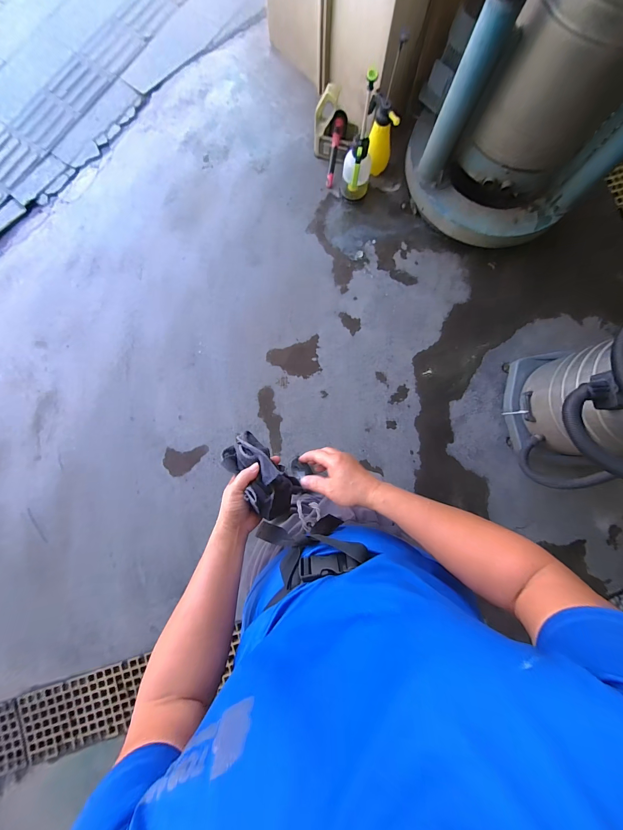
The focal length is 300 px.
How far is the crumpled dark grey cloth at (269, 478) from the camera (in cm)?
53.6
